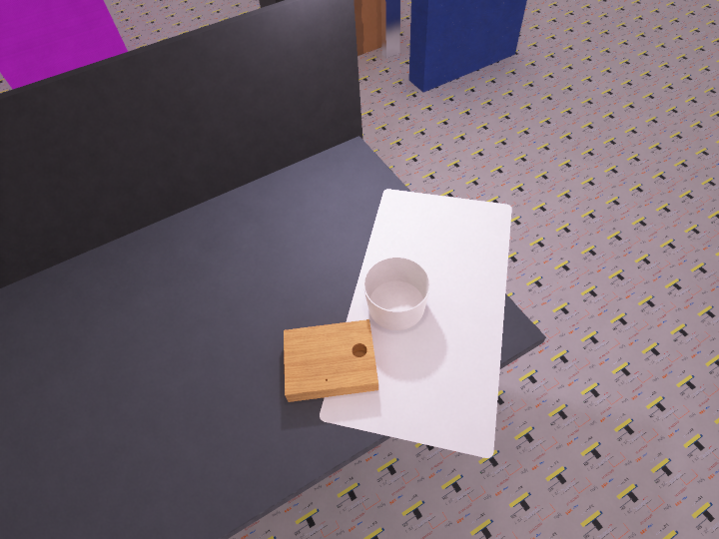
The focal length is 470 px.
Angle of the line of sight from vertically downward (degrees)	36 degrees
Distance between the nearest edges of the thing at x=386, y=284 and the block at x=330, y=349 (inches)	0.6 in
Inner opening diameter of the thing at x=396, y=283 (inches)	5.3 in
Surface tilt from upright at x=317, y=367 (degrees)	90 degrees
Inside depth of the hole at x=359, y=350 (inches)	1.3 in
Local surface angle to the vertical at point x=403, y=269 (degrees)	4 degrees
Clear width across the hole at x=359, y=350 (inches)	1.2 in
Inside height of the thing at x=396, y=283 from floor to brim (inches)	3.2 in
